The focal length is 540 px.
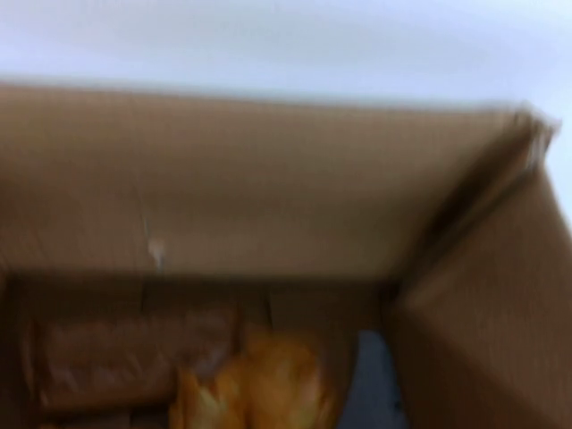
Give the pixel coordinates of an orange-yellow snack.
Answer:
(260, 383)

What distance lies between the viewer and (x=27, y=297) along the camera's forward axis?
323 mm

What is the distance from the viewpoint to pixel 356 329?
0.363 meters
